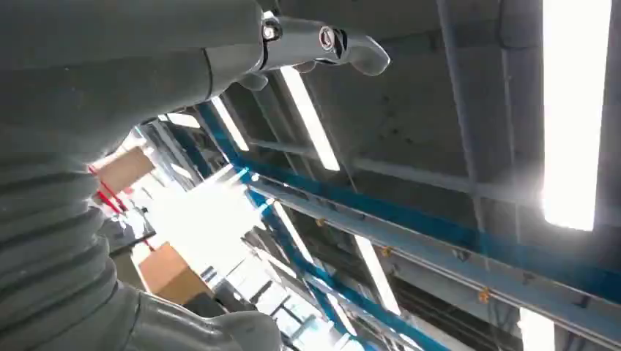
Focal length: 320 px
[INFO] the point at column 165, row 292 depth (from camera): 90.1 cm
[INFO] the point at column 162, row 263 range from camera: 102.3 cm
